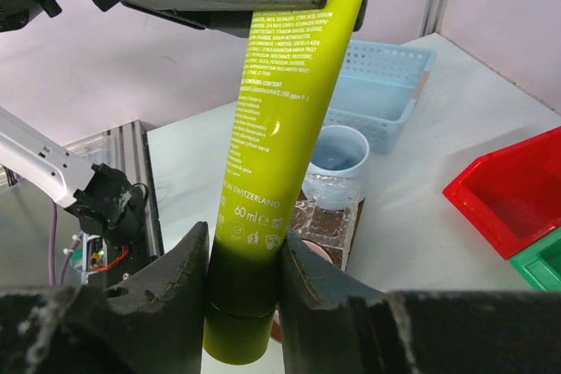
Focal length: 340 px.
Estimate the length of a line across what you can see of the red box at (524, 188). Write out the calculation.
True size: about 12.0 cm
Endpoints: (501, 149), (550, 231)
Apparent size = sqrt((550 - 501)^2 + (231 - 149)^2) = 96 px
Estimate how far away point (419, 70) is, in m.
0.634
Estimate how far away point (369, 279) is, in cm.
45.5
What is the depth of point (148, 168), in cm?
68.6
